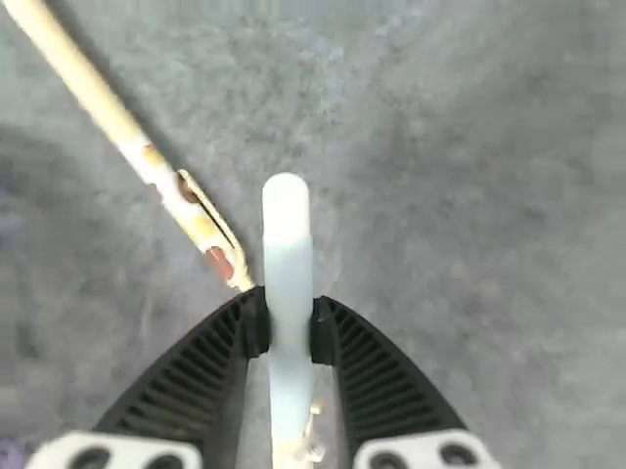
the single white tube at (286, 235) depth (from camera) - 110 millimetres
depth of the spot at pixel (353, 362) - 103 millimetres
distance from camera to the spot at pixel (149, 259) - 185 millimetres
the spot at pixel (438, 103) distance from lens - 176 millimetres
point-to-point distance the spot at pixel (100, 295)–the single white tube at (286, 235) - 117 millimetres
